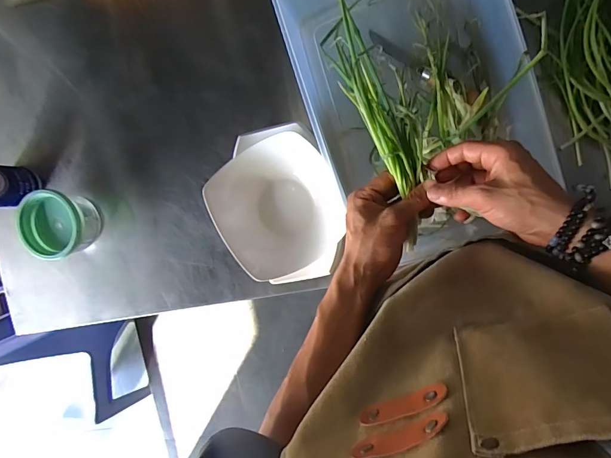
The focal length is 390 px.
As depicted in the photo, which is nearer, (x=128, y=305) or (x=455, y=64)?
(x=455, y=64)

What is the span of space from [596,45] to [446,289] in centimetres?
37.6

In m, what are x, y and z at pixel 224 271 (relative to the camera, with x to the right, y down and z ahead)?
(-0.124, 0.066, 0.619)

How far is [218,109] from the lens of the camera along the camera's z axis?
610 mm

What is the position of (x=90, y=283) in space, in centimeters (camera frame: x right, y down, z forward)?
(-35.0, 9.0, 66.8)

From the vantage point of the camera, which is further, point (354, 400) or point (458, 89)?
point (458, 89)

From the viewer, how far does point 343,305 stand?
39.0 centimetres

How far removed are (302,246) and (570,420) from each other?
1.308ft

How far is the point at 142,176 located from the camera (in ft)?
2.068

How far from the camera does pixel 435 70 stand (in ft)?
1.639

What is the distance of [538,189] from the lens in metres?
0.321

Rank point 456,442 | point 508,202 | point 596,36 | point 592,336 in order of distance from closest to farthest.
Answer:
point 456,442
point 592,336
point 508,202
point 596,36

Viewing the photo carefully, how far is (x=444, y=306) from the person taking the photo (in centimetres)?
32.1

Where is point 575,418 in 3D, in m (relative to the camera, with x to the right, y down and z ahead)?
(0.136, 0.095, 0.185)

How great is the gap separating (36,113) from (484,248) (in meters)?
0.768

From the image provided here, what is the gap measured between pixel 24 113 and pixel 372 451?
30.53 inches

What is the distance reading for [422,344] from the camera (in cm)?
29.8

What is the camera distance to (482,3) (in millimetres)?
474

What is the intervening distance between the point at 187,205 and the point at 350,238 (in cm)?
31.2

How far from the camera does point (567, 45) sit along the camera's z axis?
1.567 feet

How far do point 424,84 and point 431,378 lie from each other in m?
0.411

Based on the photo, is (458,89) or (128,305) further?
(128,305)

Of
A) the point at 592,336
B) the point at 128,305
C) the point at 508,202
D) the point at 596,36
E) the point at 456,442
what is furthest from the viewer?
the point at 128,305
